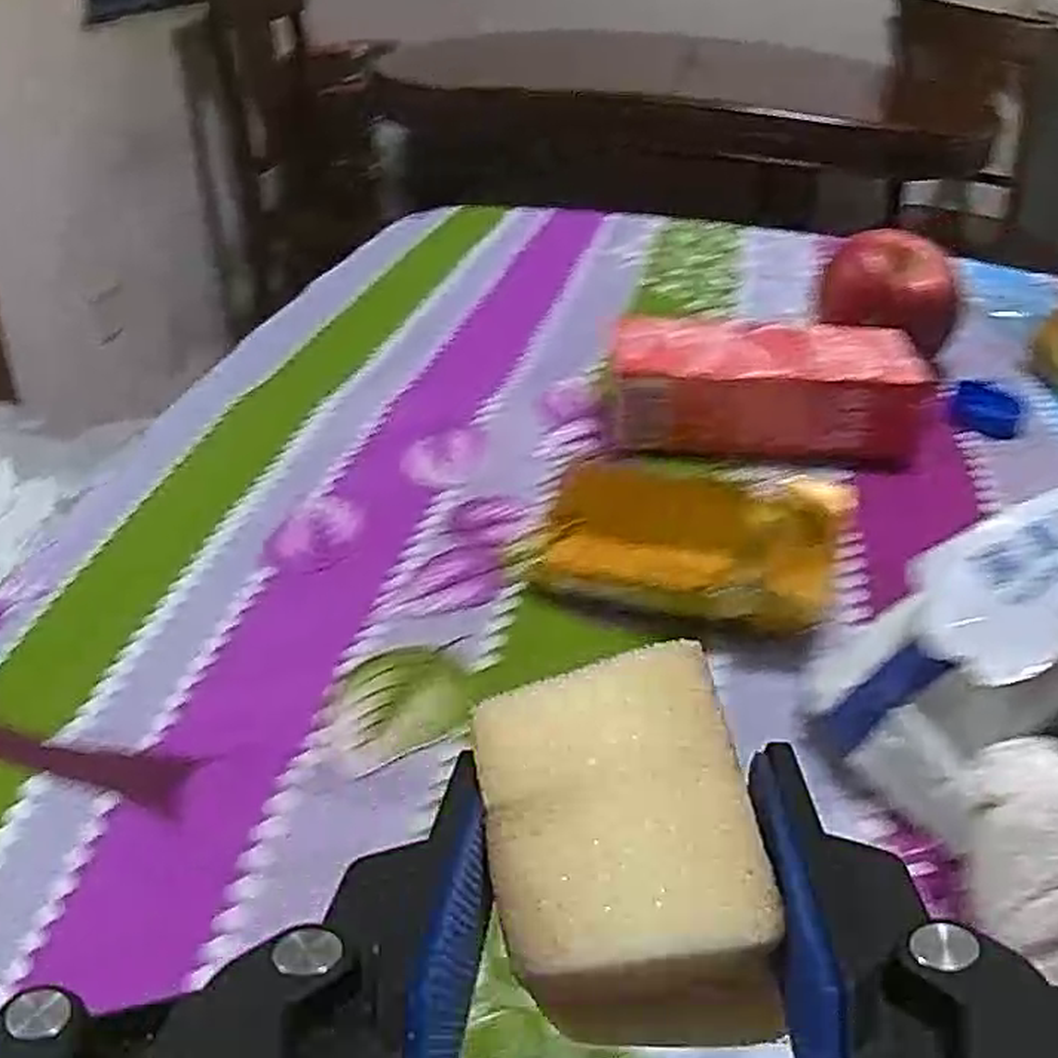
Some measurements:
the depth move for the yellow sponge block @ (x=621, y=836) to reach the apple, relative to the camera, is farther
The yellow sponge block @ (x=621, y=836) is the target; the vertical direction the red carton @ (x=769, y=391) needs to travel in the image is down.
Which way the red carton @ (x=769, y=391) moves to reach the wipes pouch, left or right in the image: right.
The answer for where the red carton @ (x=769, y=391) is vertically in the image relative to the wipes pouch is up.
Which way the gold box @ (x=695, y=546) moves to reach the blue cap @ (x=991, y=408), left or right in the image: right.
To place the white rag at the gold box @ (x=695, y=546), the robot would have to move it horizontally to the left in the image.
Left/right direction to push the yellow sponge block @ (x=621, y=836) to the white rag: right.
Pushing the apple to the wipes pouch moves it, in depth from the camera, closer
